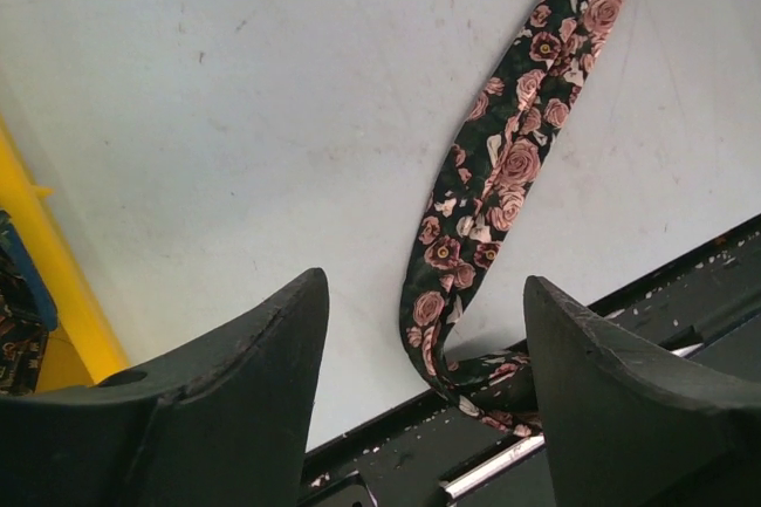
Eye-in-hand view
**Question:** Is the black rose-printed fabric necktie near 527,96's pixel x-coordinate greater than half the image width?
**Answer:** Yes

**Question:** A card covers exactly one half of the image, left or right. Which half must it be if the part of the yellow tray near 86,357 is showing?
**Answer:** Right

